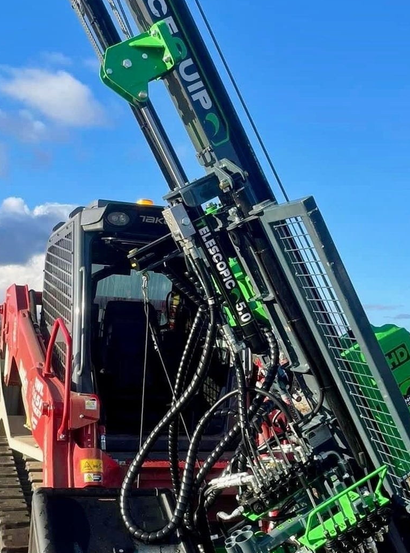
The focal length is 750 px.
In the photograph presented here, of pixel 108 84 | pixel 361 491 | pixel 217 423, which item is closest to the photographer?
pixel 361 491

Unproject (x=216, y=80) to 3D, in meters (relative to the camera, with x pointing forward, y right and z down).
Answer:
(4.22, 0.07, -1.09)

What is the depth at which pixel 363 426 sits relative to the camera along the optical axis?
11.8 ft

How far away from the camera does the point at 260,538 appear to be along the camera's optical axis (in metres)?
3.55

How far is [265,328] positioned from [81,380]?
115cm

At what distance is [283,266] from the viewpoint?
369 centimetres

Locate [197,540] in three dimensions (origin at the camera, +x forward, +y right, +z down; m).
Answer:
(3.85, -0.04, 1.38)

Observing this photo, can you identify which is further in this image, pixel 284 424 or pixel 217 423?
pixel 217 423

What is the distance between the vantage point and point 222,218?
3919 mm

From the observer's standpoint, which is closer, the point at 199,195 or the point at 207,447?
the point at 199,195

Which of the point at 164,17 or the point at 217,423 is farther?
the point at 217,423

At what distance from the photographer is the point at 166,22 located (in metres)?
4.12

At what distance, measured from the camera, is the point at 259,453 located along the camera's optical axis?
12.5 ft

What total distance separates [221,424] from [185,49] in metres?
2.55

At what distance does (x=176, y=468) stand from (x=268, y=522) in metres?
0.57

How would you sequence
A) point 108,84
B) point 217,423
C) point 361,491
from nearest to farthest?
point 361,491 < point 108,84 < point 217,423

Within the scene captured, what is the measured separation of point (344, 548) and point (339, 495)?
0.97ft

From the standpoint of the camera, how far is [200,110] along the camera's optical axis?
419 centimetres

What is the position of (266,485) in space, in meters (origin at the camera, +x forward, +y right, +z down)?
(3.66, 0.30, 1.03)

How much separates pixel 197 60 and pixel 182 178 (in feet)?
2.14

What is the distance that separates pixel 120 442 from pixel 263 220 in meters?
1.99

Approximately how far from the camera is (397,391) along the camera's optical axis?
10.9ft

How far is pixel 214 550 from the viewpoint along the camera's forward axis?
394 centimetres
